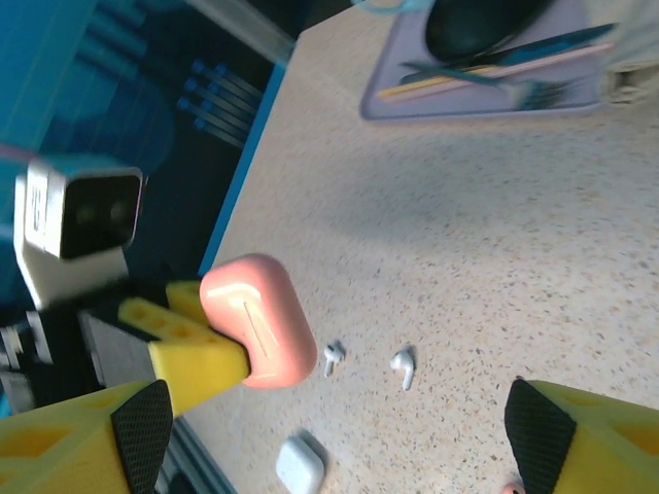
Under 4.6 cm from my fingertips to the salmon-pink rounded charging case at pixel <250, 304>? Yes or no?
No
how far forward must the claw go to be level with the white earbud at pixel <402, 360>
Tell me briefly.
20.1 cm forward.
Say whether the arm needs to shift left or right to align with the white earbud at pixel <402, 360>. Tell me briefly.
Right!
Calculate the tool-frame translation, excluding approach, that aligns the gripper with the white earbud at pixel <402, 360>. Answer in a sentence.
It's 5.9 cm right and 16.6 cm down.
